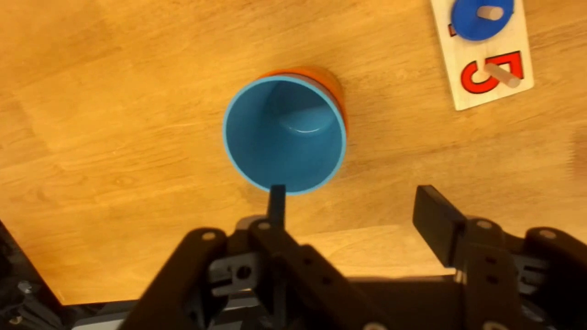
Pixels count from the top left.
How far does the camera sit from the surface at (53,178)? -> Approximately 406mm.
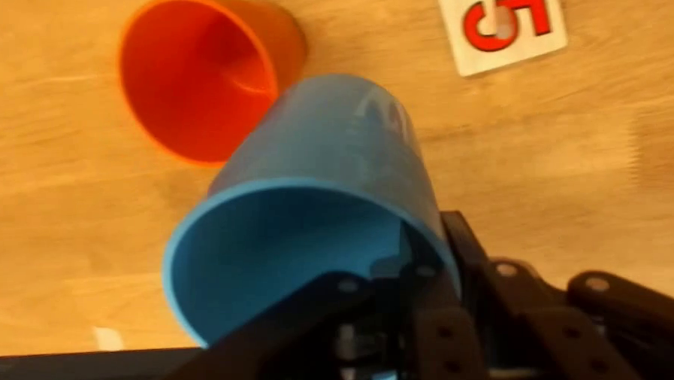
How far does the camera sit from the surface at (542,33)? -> Approximately 275mm.
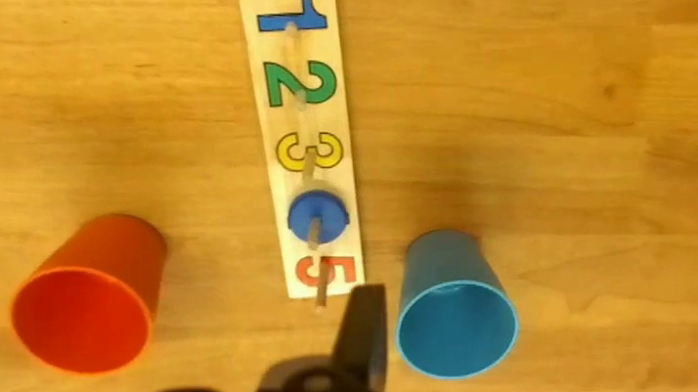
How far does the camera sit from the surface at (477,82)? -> Approximately 454mm.
